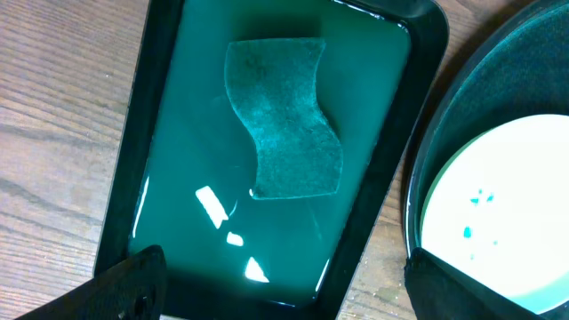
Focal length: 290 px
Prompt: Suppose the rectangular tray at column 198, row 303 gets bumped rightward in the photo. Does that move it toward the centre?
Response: Yes

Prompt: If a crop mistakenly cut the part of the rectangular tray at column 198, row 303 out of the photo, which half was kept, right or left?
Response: Right

